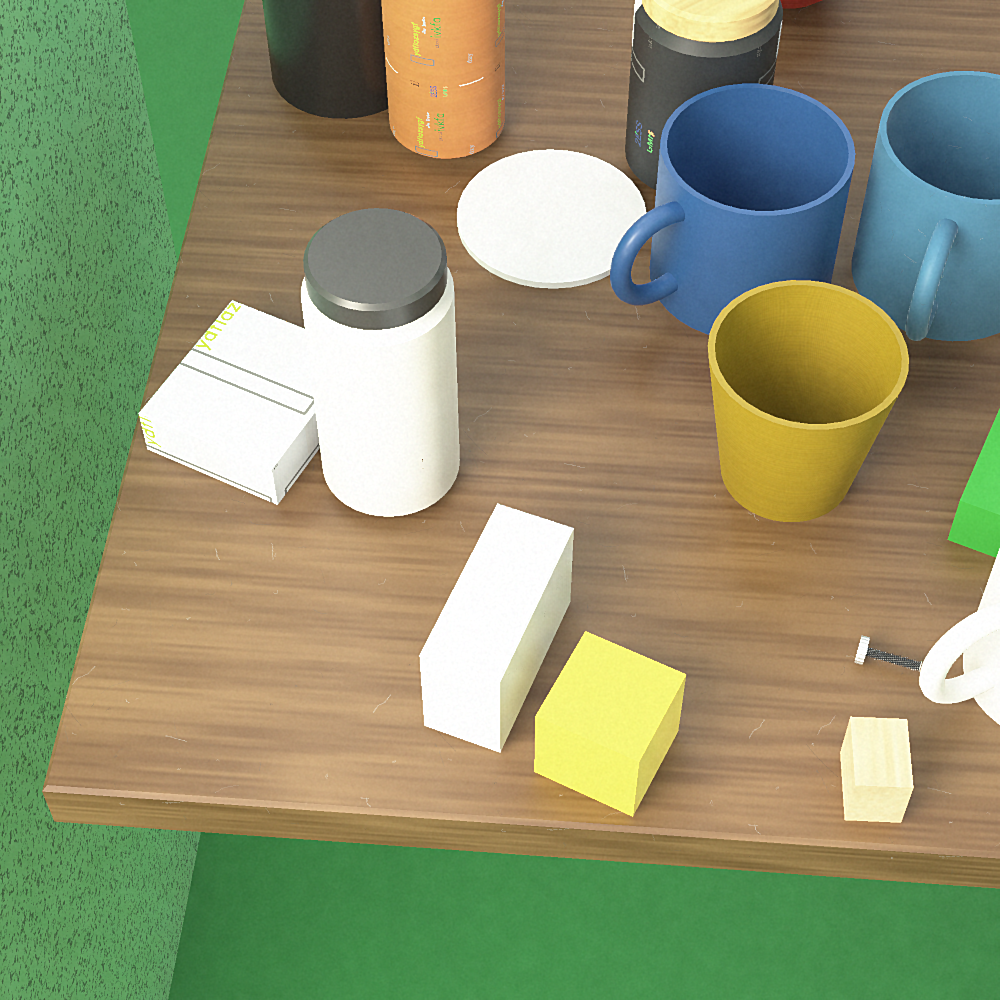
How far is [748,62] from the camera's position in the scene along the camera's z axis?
0.891 m

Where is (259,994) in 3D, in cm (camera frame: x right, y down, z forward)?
(-19.5, 40.0, 151.5)

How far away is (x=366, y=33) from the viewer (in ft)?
3.154

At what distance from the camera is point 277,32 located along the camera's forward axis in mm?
975

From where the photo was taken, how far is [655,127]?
3.048 feet

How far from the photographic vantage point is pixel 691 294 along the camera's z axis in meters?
0.893

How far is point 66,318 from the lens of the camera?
111.1cm

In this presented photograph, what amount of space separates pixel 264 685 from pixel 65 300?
407 mm

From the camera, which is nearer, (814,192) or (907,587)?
(907,587)

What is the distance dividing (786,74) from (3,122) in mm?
420

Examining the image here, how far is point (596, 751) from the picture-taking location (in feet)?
2.377

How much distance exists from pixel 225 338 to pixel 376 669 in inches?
7.18

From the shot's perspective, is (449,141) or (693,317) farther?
(449,141)

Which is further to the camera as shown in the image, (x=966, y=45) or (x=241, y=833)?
(x=966, y=45)

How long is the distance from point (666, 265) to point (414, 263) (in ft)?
0.630

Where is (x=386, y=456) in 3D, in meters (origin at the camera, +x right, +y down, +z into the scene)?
(-0.048, -0.019, 0.799)

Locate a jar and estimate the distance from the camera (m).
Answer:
(382, 360), 0.751 m

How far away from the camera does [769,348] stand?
83.8 cm

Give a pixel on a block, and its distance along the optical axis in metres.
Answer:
(876,769), 0.730 metres
